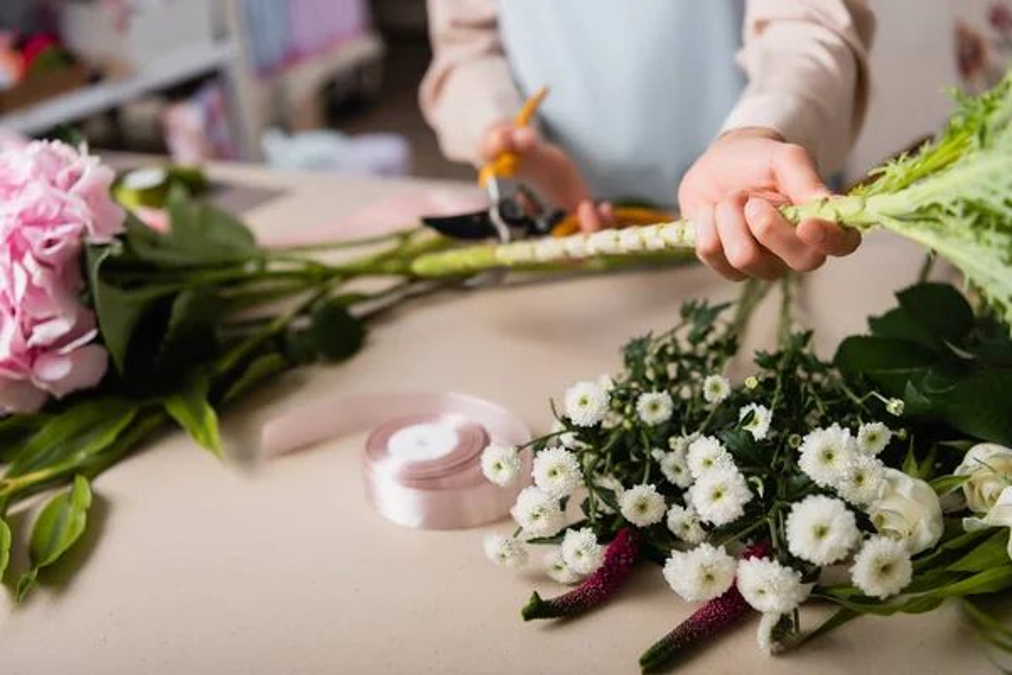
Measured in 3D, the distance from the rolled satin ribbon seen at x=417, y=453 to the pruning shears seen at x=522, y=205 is 0.259 m.
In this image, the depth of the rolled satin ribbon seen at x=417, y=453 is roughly 0.892 m.
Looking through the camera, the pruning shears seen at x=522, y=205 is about 1.080 m away.
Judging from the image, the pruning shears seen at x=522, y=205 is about 0.180 m long.
